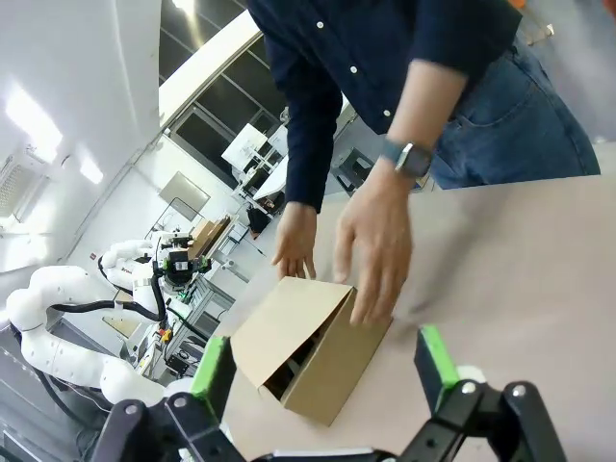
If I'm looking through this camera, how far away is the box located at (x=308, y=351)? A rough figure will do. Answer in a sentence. I'd say 46 centimetres.
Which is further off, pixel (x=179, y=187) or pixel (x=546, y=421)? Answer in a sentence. Pixel (x=179, y=187) is further.
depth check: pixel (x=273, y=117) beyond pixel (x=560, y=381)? Yes
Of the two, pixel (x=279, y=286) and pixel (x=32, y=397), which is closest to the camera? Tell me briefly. Pixel (x=279, y=286).
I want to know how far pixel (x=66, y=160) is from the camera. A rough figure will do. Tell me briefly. Roughly 301 centimetres.
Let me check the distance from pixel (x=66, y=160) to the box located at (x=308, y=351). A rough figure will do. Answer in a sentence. I'd say 375 centimetres.
